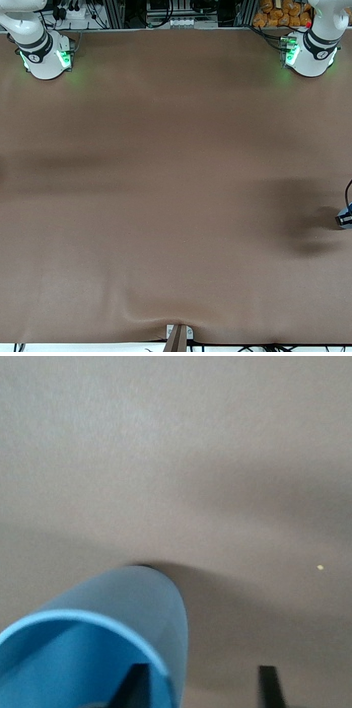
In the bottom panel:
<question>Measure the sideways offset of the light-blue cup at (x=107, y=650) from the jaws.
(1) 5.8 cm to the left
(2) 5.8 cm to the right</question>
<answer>1</answer>
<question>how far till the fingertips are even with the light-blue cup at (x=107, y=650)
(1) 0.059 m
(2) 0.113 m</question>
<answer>1</answer>
